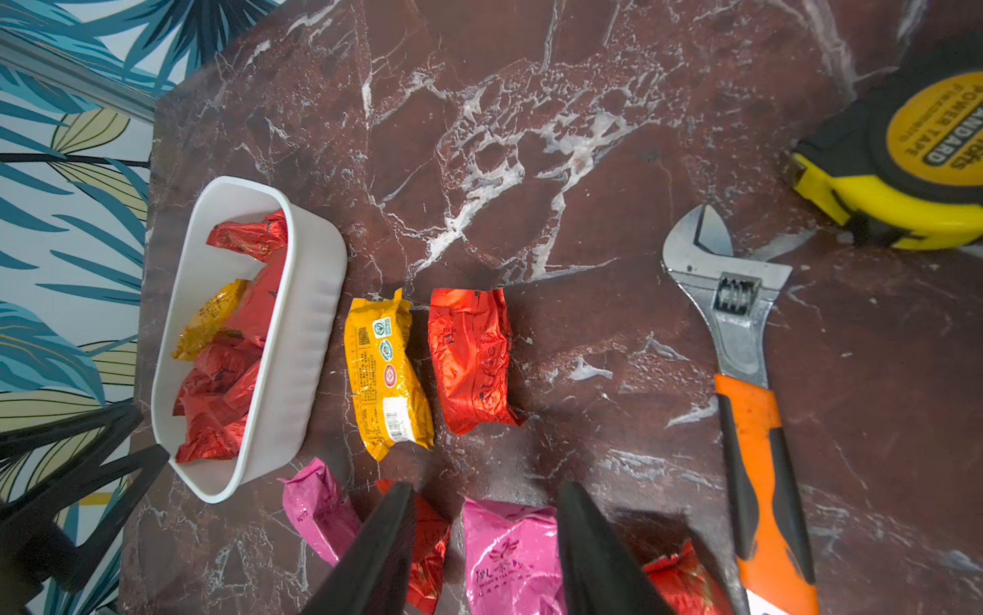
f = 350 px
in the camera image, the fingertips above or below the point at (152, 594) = above
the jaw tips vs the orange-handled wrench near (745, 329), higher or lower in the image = lower
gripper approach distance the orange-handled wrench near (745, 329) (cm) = 8.7
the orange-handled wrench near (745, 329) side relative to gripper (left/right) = right
